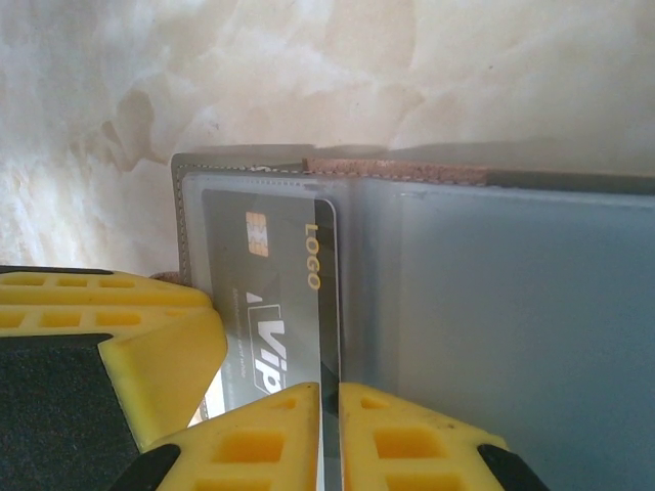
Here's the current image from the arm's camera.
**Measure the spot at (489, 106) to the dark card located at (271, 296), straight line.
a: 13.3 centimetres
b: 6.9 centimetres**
b

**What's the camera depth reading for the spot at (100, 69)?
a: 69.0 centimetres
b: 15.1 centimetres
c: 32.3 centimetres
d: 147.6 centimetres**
b

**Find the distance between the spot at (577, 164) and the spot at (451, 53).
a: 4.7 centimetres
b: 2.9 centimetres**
b

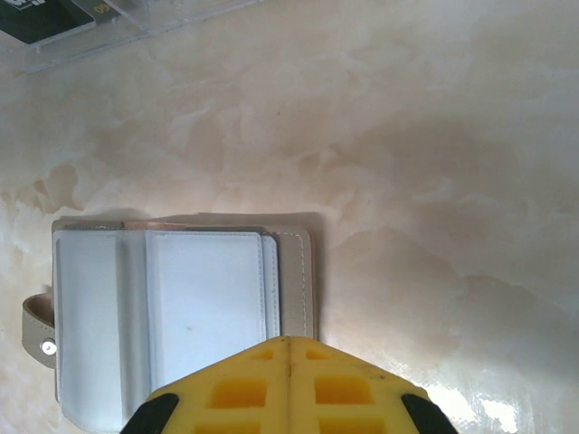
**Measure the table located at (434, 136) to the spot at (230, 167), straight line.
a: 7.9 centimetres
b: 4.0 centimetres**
a

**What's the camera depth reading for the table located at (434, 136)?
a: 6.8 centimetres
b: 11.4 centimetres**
b

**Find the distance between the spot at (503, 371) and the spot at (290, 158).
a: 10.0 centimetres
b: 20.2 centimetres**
a

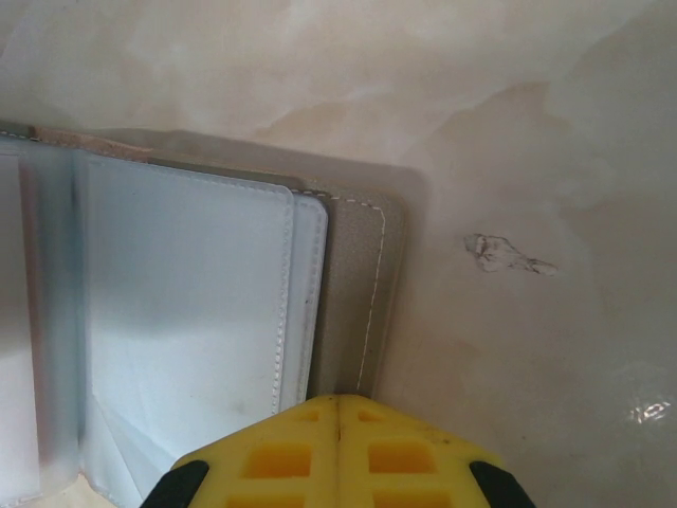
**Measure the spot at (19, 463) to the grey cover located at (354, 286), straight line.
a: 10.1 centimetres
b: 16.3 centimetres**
a

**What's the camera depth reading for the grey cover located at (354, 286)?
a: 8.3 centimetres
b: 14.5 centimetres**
a

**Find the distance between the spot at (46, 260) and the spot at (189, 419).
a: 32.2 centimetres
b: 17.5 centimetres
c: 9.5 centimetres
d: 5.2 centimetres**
d

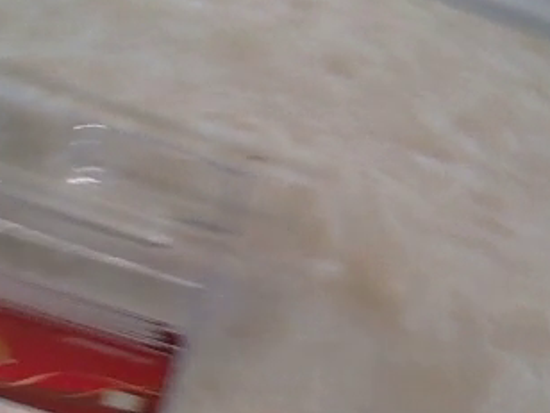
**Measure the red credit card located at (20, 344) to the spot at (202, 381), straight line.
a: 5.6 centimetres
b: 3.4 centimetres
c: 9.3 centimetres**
c

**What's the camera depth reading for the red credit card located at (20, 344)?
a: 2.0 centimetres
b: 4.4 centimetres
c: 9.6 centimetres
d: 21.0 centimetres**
d

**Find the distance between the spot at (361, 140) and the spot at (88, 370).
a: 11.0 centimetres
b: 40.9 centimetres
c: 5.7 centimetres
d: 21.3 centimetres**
d

